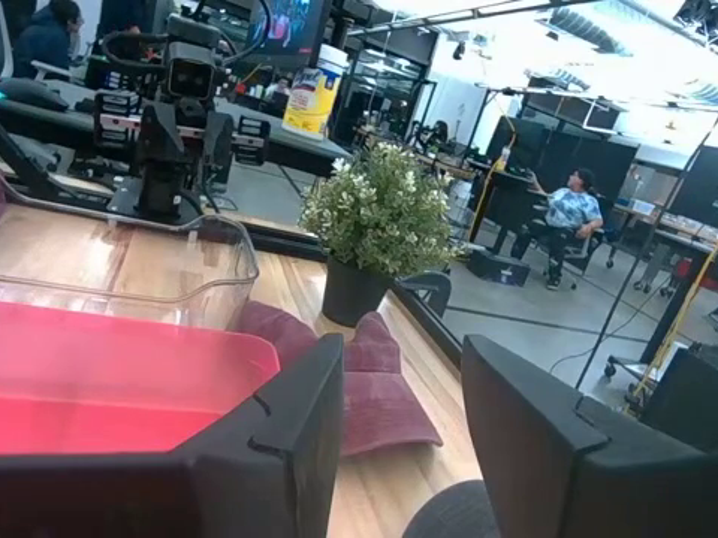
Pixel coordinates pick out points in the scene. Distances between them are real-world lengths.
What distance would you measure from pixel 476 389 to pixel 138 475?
0.239ft

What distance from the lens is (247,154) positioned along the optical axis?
58.5cm

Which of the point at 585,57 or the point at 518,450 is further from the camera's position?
the point at 585,57

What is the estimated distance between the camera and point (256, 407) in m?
0.069

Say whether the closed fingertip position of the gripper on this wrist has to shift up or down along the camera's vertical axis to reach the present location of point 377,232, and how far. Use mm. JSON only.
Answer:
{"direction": "up", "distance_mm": 58}

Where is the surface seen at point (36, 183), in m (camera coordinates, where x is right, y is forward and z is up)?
(-0.434, 0.651, 0.116)

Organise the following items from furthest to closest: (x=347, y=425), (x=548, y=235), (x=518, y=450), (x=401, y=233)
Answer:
(x=548, y=235)
(x=401, y=233)
(x=347, y=425)
(x=518, y=450)

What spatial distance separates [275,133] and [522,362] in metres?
1.039

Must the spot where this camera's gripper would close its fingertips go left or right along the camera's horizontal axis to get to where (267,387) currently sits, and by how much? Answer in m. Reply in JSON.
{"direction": "left", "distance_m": 0.026}

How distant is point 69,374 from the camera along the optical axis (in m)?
0.319

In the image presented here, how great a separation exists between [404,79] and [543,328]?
3030 mm

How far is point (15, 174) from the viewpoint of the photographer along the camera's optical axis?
25.32 inches

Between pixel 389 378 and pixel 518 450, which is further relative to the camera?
pixel 389 378

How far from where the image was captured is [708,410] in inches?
82.66

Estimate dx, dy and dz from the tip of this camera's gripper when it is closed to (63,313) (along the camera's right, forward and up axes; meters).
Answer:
(-0.201, 0.200, -0.009)

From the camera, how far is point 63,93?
1133 mm

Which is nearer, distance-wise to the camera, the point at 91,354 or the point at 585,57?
the point at 91,354

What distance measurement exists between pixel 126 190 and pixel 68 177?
0.347ft

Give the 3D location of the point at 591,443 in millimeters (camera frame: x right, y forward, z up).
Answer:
(30, 61, -22)

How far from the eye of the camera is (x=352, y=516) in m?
0.326

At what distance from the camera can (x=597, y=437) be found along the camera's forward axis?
62 millimetres

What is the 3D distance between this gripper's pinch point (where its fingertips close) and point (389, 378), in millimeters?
324

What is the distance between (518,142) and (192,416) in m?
5.088

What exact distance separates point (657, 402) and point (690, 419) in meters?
0.156

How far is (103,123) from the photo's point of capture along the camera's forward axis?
1.686 feet

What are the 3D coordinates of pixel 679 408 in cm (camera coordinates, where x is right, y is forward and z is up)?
(148.8, 219.4, -64.9)

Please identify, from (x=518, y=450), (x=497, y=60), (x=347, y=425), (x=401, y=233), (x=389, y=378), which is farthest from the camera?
(x=497, y=60)
